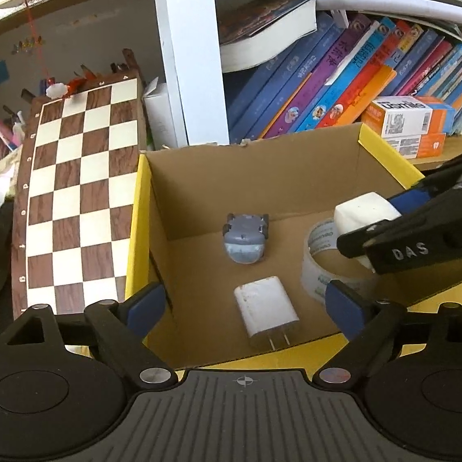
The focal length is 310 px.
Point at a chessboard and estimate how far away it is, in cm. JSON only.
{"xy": [81, 191], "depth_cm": 25.6}
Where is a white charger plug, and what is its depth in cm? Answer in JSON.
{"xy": [266, 310], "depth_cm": 24.3}
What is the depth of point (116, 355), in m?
0.07
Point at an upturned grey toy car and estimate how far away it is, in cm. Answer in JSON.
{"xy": [245, 238], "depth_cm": 27.9}
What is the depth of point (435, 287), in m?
0.22
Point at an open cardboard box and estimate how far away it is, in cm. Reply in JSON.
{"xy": [136, 224], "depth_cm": 20.0}
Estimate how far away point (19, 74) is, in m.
0.42
